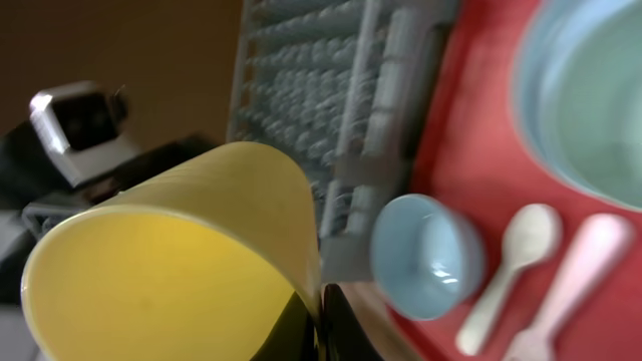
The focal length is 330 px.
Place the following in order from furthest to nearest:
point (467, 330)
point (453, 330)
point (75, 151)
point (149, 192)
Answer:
point (453, 330)
point (467, 330)
point (75, 151)
point (149, 192)

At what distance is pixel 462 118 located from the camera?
0.32 m

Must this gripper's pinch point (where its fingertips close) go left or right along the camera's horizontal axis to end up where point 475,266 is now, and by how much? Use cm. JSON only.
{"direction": "right", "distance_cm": 13.8}

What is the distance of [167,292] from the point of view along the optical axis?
4.45 inches

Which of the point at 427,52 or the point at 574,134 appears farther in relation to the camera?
the point at 427,52

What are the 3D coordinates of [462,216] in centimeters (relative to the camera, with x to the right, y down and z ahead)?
(13.8, 3.5, 30.9)

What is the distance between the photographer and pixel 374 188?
37.1 cm

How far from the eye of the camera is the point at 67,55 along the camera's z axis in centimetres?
59.6

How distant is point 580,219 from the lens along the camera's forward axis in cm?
23.3

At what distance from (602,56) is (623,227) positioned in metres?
0.11

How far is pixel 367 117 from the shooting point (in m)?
0.35

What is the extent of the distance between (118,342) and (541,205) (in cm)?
27.9

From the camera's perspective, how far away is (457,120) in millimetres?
329

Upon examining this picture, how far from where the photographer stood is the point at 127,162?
0.25 m

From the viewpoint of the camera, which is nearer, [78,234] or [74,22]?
[78,234]

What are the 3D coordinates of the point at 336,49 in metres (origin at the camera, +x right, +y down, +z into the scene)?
(0.028, -0.195, 0.488)

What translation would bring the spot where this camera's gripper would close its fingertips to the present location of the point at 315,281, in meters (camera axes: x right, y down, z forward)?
(0.000, -0.009, -0.011)

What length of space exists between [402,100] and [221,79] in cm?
49.7

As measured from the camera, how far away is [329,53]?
503 mm

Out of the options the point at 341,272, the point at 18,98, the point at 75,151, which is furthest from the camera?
the point at 18,98

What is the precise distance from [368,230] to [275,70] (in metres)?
0.40

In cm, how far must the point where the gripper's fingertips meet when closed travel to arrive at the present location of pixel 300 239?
2.0

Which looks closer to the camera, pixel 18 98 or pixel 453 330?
pixel 453 330

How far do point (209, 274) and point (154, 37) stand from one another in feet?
2.21

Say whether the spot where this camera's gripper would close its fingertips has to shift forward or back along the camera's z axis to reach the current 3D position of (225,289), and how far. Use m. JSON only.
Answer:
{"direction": "forward", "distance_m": 0.031}

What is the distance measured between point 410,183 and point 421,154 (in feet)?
0.12

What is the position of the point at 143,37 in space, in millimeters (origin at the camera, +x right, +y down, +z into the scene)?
(-344, -281, 639)
